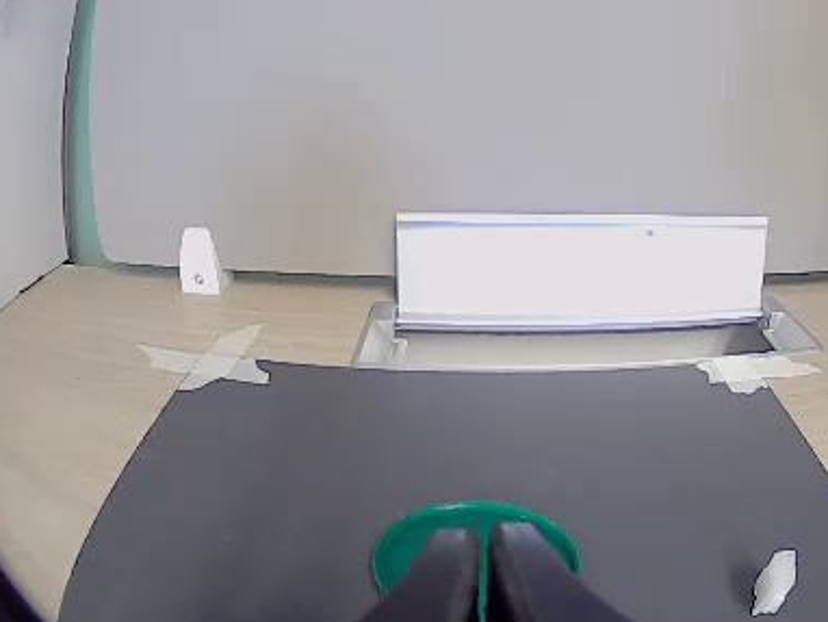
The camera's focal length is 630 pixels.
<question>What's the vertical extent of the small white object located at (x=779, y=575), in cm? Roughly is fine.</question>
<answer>2</answer>
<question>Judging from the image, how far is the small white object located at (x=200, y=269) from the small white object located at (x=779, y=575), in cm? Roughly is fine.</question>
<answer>51</answer>
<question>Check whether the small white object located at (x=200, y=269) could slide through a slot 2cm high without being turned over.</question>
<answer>No.</answer>
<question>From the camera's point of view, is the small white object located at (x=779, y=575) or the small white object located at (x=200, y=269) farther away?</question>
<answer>small white object located at (x=200, y=269)</answer>
